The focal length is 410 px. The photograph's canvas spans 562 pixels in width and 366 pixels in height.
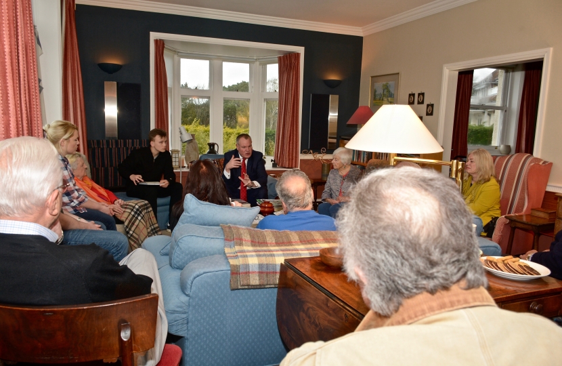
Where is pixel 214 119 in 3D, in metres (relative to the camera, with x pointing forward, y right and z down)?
(7.25, -1.18, -1.13)

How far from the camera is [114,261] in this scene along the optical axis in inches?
53.6

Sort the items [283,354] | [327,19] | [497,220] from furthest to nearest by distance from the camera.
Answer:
[327,19]
[497,220]
[283,354]

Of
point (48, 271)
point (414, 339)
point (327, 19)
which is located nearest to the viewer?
point (414, 339)

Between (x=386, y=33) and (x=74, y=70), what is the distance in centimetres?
457

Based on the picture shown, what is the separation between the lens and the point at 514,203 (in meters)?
4.18

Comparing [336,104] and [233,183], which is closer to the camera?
[233,183]

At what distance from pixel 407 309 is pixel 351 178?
3.99 metres

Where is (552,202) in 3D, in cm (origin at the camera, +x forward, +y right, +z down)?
(413, 276, 20)

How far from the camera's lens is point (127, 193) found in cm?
489

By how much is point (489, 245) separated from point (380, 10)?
4.51 metres

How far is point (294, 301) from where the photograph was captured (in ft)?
5.48

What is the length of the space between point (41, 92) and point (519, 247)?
4.74 m

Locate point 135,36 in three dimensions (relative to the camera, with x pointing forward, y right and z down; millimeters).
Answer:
(5824, -2082, -2092)

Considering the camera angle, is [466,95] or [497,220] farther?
[466,95]

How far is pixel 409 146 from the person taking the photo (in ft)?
6.51

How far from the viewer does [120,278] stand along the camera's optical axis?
4.49ft

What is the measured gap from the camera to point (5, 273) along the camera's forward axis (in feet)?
3.88

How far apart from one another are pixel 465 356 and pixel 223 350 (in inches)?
60.4

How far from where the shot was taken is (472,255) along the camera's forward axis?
81cm

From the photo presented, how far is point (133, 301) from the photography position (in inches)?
45.1

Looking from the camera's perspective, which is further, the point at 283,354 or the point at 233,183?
the point at 233,183

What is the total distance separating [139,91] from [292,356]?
18.6 feet
